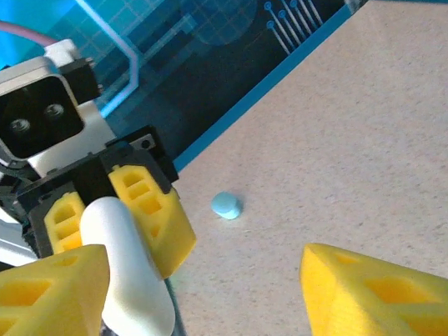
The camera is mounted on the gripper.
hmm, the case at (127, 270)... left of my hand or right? left
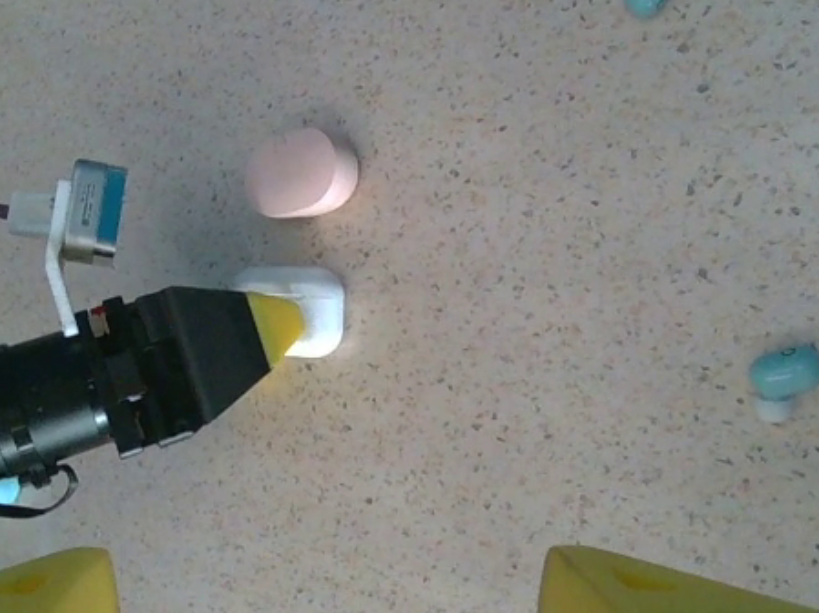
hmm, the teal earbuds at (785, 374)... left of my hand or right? right
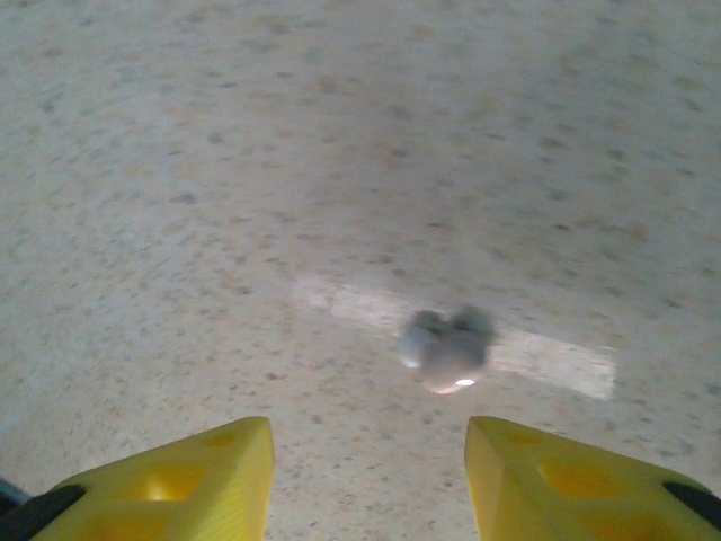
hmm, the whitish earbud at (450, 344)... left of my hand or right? right
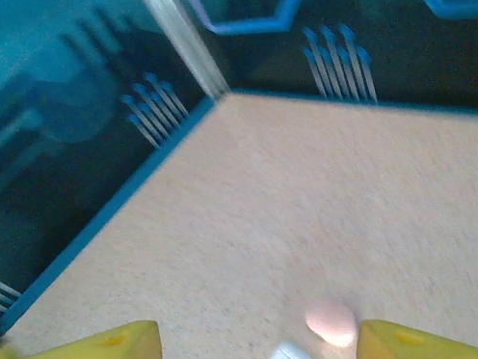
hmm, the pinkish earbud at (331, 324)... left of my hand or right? right
